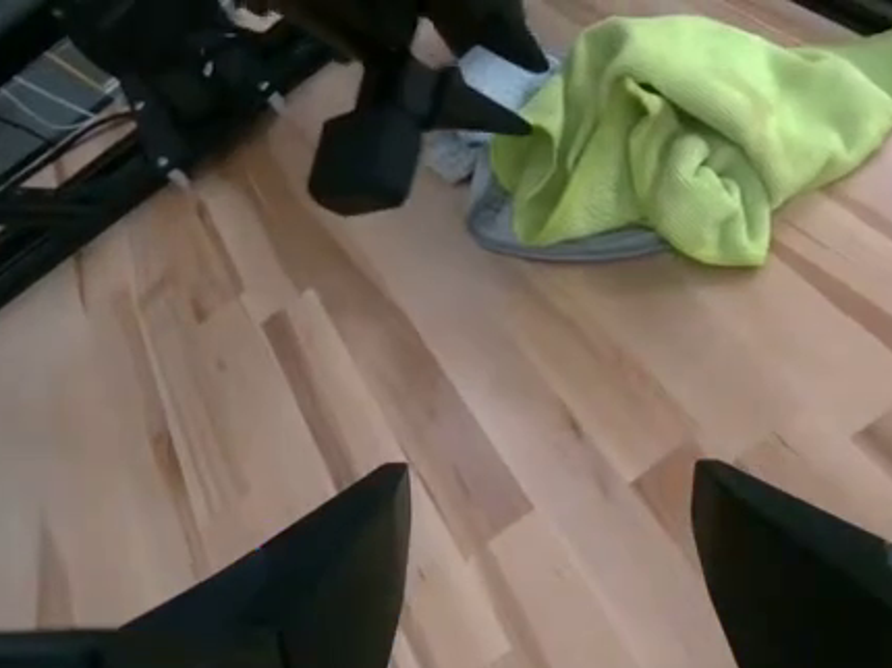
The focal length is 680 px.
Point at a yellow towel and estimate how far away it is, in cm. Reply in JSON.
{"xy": [698, 123], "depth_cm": 35.9}
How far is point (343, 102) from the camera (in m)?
0.553
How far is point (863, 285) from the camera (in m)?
0.331
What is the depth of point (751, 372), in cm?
33.0
